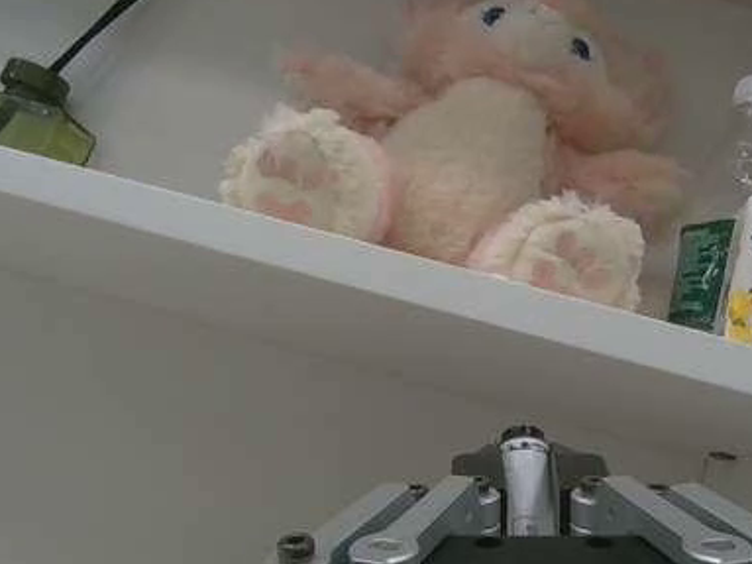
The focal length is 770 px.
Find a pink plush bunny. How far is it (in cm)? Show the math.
Position in the image: (493, 160)
Edges: (289, 66), (676, 168)
Size in pixels = sqrt((676 - 289)^2 + (168 - 66)^2) = 400 px
Physical size: about 23.4 cm
Depth = focal length * physical size / size in pixels = 770 * 23.4 / 400 = 45.0 cm
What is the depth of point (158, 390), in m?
0.519
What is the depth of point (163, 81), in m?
0.568
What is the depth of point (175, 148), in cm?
55.7
